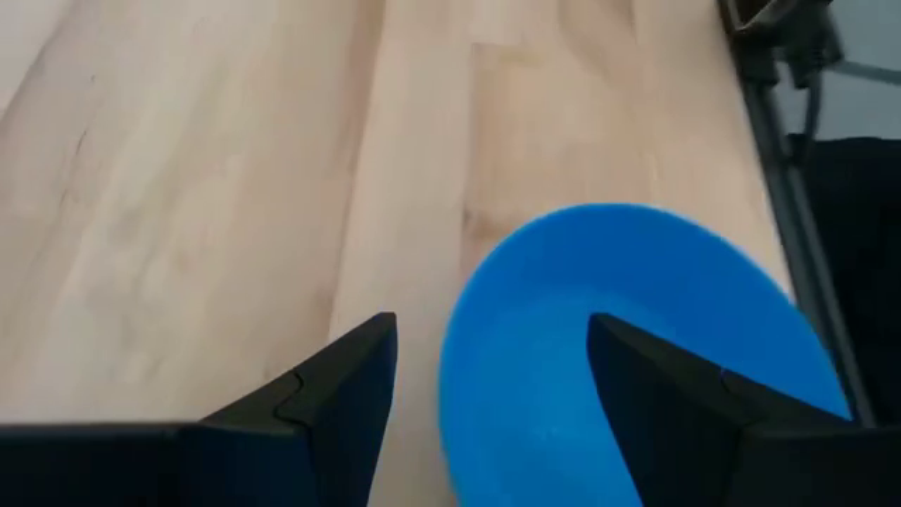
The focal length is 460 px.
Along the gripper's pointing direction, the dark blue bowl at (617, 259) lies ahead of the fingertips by 7cm.
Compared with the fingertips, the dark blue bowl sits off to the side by 5cm to the right.
